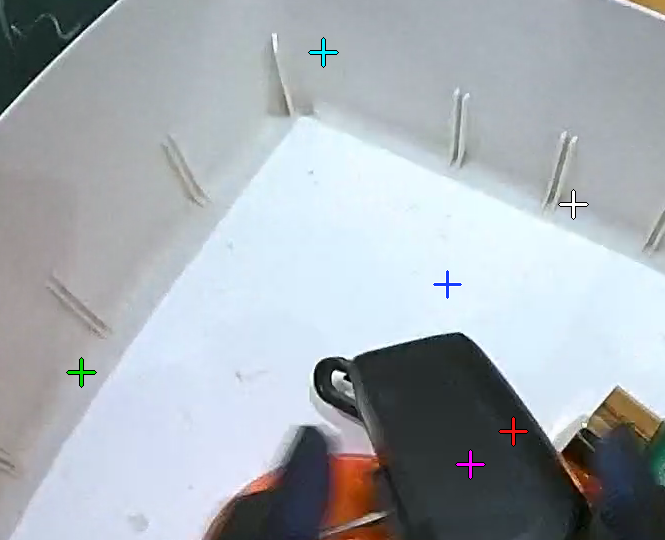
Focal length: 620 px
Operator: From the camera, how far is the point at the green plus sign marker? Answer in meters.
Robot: Estimated at 0.201 m.
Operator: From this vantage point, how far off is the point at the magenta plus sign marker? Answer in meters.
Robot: It's roughly 0.106 m from the lens.
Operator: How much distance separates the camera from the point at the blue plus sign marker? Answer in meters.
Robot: About 0.199 m from the camera.
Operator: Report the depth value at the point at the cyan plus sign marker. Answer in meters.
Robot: It's roughly 0.212 m from the lens.
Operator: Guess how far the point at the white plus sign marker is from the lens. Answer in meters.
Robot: Its depth is about 0.199 m.
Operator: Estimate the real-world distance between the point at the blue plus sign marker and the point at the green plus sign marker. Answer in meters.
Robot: They're about 0.129 m apart.
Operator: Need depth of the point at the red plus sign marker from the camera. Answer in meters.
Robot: 0.109 m, roughly.
